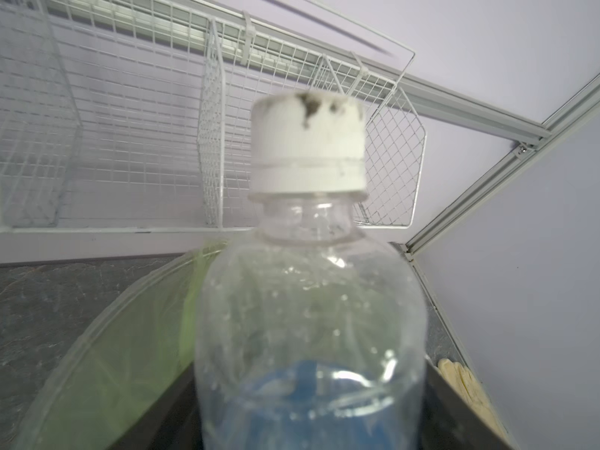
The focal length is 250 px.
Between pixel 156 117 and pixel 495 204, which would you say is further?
pixel 495 204

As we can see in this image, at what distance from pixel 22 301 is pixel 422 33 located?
0.634 m

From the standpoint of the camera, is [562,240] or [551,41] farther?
[562,240]

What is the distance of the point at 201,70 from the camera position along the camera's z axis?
0.885ft

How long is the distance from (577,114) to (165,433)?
2.342 feet

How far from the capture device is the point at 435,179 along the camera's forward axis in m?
0.558

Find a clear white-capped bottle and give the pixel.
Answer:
[309,311]

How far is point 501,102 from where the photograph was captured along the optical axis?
0.424 m

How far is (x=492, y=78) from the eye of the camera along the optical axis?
0.377 meters

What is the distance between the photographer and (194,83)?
0.278m

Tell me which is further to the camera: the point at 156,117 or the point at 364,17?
the point at 156,117

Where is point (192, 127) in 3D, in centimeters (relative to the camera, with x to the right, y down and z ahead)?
(-13.4, -11.4, 31.8)

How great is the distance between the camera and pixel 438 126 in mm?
433

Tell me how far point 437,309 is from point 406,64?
0.585 metres

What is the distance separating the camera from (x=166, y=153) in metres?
0.335

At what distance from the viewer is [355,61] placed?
28.7cm

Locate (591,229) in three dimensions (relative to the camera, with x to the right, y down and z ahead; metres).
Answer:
(0.548, 0.008, 0.467)

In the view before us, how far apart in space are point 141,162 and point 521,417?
88.8 cm
